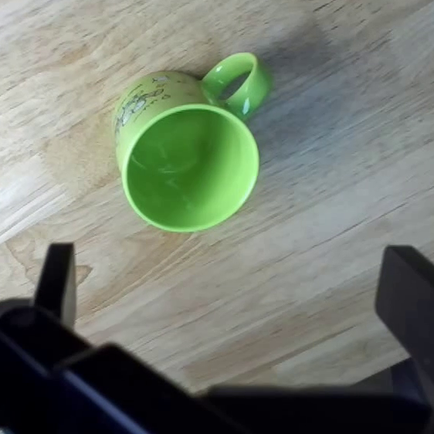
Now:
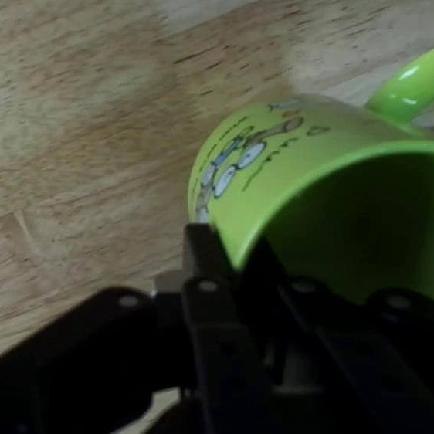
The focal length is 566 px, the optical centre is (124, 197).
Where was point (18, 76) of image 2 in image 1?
[216, 35]
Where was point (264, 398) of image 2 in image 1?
on the gripper
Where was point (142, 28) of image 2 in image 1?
out of view
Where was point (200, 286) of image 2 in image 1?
on the gripper
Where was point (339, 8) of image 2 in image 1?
out of view
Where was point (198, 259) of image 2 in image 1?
on the gripper
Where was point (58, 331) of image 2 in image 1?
on the gripper
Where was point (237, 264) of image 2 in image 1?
on the gripper
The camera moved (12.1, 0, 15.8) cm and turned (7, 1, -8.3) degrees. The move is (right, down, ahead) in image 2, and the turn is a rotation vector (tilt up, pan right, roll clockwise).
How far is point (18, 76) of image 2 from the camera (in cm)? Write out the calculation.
Match in image 1: (216, 35)
Lens distortion: small
With the camera's turn undone = (216, 35) rotated by (-7, -1, 8.3) degrees = (221, 121)
Disparity in x = 221 - 18 = 203 px
Pixels from centre = 221 - 124 = 97 px
Depth = (focal length · move right - pixels from centre · move ahead) / disparity = (566 · 12.1 - 97 · 15.8) / 203 = (6848.6 - 1532.6) / 203 = 5316 / 203 = 26.2 cm
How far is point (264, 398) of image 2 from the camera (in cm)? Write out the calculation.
Match in image 1: it moves with the camera, so can't triangulate
Depth by eye ≈ 8.6 cm
